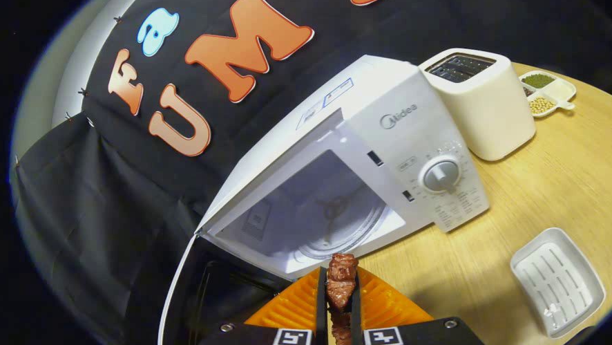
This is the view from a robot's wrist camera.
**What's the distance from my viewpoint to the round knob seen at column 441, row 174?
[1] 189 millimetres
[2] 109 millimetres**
1

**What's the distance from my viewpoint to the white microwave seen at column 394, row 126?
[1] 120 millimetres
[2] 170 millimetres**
2

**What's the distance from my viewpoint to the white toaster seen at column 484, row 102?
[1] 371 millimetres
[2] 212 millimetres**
2

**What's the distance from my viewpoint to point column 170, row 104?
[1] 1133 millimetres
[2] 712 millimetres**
2

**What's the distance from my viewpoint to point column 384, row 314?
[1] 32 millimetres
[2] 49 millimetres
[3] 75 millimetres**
3

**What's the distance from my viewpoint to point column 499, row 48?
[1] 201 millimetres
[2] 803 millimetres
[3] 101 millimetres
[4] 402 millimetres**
4

